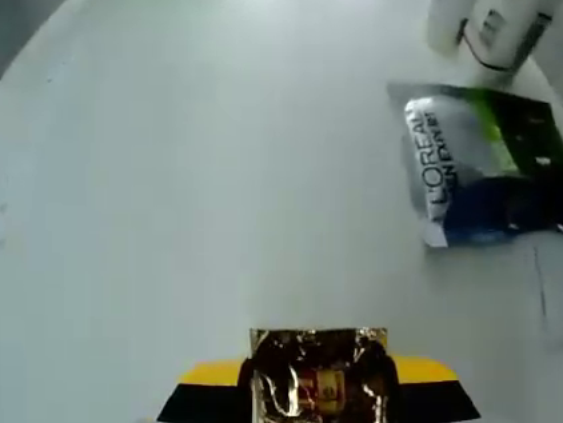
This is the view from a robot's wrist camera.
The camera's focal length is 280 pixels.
Point to a white round table. Don't guess: give "skip" if it isn't shown.
=> (187, 178)
Where in the image do you see the small gold foil packet, and how far from the camera (in metres)? Don't guess: give "skip" if it isn't shown.
=> (320, 386), 0.108 m
Find the depth of the spot at pixel (88, 252). Reply in plain English.
=> It's 0.161 m away.
